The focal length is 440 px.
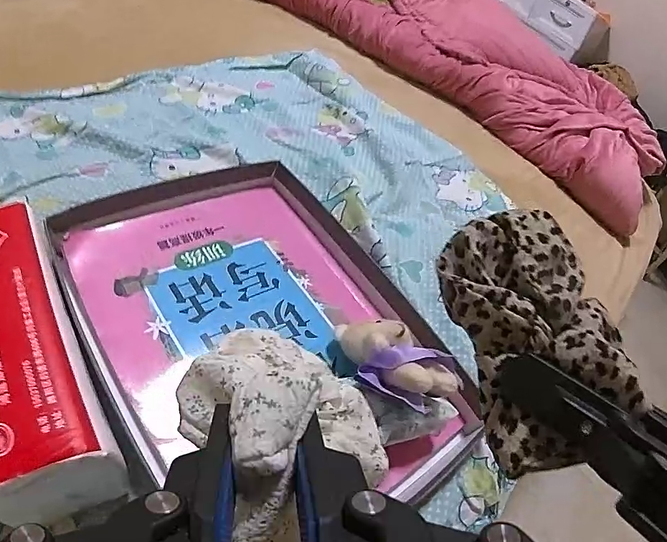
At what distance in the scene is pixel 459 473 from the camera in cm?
29.4

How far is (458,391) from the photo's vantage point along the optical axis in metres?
0.324

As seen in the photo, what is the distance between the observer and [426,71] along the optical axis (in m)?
0.723

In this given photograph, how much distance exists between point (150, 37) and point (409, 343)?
624 mm

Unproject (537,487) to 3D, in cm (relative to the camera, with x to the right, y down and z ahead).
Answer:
(50.5, 49.5, 87.7)

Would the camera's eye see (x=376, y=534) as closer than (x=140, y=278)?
Yes

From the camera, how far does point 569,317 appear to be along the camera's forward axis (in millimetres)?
148

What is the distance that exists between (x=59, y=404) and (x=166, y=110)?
40.7cm

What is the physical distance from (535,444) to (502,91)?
0.706 meters

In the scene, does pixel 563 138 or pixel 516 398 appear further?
pixel 563 138

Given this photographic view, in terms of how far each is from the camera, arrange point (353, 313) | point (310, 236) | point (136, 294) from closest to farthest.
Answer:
point (136, 294) → point (353, 313) → point (310, 236)

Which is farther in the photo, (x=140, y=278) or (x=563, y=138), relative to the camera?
(x=563, y=138)

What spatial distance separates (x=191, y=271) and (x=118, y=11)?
25.89 inches

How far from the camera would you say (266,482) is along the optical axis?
0.322 feet

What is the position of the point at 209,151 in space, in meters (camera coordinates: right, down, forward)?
(-0.127, -0.128, 0.442)

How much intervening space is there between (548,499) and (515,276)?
99.9cm

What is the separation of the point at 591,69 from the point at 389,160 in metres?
1.711

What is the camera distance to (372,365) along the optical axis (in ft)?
0.853

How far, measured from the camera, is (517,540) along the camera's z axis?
0.063 metres

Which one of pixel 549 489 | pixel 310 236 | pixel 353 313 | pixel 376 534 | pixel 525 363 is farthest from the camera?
pixel 549 489

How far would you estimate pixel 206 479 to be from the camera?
0.263 ft

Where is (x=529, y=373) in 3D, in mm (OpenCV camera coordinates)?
(71, 35, 143)

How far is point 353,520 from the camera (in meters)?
0.072
